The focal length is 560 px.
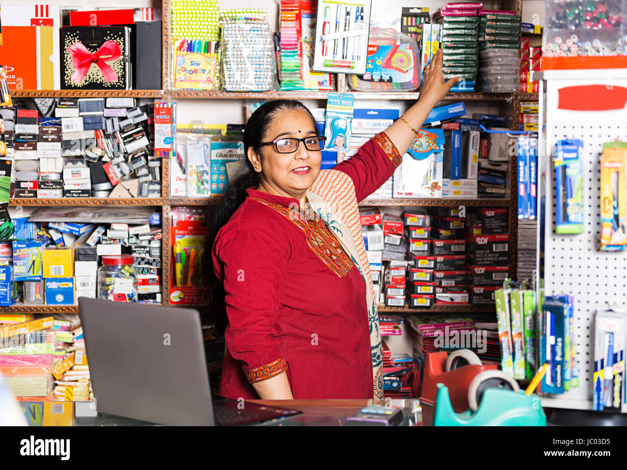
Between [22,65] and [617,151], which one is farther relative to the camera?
[22,65]

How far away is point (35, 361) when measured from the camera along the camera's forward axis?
9.81 ft

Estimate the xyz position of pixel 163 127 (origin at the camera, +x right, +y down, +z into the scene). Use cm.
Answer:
(-79, -57, 295)

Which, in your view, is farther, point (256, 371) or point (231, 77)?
point (231, 77)

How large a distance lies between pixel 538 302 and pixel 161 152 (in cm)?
219

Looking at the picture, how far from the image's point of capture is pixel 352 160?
7.80 ft

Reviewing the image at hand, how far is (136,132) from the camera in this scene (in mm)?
3026

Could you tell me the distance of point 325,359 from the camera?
1.80m

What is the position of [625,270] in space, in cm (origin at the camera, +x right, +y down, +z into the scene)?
(73, 8, 131)

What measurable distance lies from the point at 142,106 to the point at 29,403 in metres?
2.05

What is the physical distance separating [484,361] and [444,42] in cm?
172

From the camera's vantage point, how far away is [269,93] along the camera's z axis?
116 inches

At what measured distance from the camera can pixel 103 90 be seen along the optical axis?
2945 mm

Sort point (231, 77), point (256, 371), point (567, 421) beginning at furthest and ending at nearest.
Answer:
1. point (231, 77)
2. point (256, 371)
3. point (567, 421)

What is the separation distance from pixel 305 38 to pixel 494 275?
64.4 inches

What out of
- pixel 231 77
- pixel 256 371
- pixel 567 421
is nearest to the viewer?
pixel 567 421

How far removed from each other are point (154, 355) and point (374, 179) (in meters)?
1.38

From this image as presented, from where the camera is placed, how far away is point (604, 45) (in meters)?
1.33

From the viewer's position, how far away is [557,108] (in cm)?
135

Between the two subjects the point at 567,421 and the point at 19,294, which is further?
the point at 19,294

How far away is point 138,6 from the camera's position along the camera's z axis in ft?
10.6
